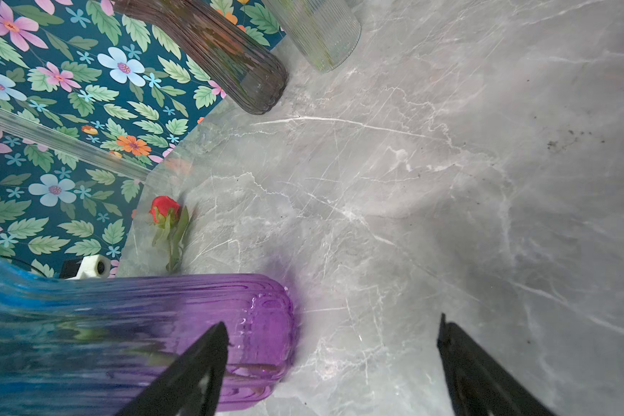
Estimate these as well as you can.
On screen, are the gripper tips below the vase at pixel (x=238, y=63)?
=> yes
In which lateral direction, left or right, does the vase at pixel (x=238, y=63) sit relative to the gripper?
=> left
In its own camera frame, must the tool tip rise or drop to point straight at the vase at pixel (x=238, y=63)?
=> up
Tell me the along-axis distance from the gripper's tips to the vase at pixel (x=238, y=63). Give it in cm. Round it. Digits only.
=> 35
